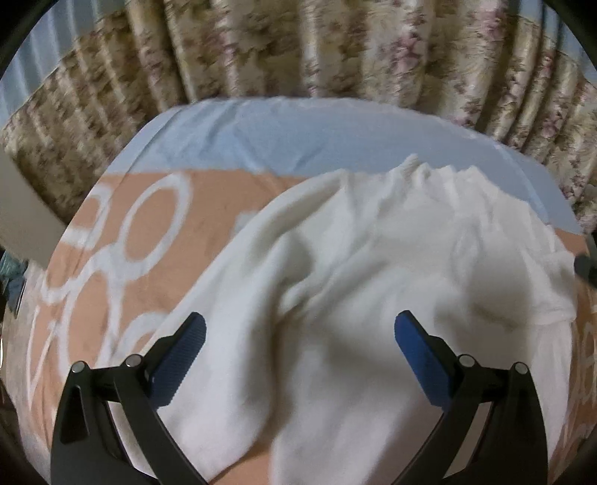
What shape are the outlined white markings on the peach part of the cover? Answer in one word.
Round
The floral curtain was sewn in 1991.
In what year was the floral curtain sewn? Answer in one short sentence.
The floral curtain was sewn in 1991.
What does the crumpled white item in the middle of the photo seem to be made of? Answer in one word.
Fabric
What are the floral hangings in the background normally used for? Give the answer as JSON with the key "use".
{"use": "covering a window"}
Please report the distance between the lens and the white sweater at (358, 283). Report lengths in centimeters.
17.7 cm
